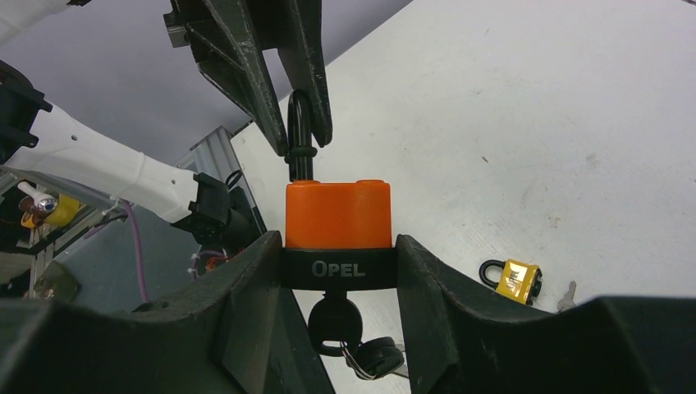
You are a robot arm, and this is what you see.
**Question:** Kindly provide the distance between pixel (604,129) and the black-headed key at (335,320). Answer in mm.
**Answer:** That's roughly 495 mm.

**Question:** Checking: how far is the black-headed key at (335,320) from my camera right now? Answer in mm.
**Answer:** About 138 mm from the camera.

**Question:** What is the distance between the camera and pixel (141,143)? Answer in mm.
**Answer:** 732 mm from the camera.

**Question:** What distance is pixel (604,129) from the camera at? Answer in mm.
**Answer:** It's about 465 mm away.

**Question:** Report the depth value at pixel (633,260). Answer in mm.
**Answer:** I'd estimate 391 mm.

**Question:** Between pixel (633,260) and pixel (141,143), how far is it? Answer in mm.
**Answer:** Roughly 836 mm.

